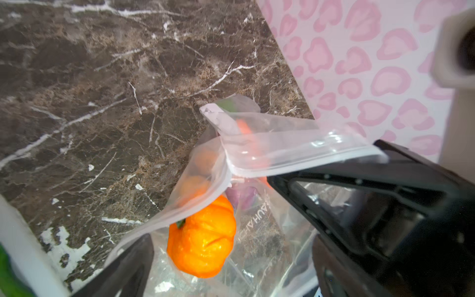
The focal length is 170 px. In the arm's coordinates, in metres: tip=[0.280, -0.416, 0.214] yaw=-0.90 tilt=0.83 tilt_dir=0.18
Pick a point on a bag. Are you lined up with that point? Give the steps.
Bag: at (273, 225)
Where the gripper would land if lowered straight down: (194, 223)
Offset right in the image ≈ 0.211 m
Offset up in the image ≈ -0.040 m
Image right, in the arm's axes = (cos(yaw), sin(yaw)) = (cos(-0.90), sin(-0.90)) = (0.622, -0.783)
Image up, in the arm's axes = (-sin(yaw), cos(yaw)) = (0.783, 0.622)
Move = offset right * image right + offset up * image up = 0.211 * (0.622, -0.783) + (-0.040) * (0.783, 0.622) = (0.100, -0.190) m
Goal = tip + move = (0.280, -0.416) + (0.100, -0.190) = (0.380, -0.606) m
Length of the move = sqrt(0.100^2 + (-0.190)^2) = 0.215 m
Lined up (within 0.02 m)? 0.215 >= 0.02, so no
